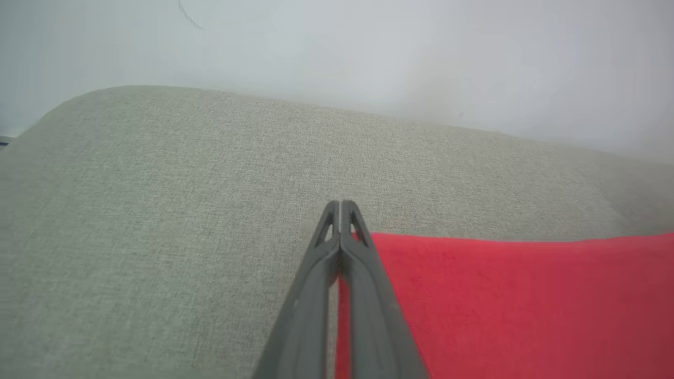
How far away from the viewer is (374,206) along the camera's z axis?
18.5 centimetres

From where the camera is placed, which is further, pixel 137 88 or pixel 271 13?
pixel 271 13

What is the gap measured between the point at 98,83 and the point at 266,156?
16.40 inches

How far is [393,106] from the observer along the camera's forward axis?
42.9cm

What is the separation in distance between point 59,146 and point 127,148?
0.192ft

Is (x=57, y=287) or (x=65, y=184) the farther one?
(x=65, y=184)

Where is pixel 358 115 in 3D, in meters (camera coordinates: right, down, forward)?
(0.023, -0.082, 0.280)

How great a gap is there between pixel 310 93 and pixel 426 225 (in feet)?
1.021

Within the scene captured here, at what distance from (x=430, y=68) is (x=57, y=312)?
454mm

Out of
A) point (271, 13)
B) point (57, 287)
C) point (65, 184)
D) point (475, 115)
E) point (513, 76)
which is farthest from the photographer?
point (475, 115)

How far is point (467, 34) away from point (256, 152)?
33.5 cm

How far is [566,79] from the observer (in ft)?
1.268

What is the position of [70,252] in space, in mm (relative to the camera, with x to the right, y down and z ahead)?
(-154, 37, 139)

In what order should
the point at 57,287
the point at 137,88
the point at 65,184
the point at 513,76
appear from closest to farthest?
the point at 57,287 → the point at 65,184 → the point at 137,88 → the point at 513,76

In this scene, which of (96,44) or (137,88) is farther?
(96,44)

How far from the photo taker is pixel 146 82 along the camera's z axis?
397 mm

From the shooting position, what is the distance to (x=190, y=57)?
1.206ft

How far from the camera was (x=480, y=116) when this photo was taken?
0.441 metres

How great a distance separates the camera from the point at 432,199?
7.79 inches

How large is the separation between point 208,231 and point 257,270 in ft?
0.134

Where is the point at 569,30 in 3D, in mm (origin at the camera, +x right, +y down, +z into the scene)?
(324, -221, 333)

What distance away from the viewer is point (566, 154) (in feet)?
0.968

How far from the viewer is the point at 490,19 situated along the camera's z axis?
326mm
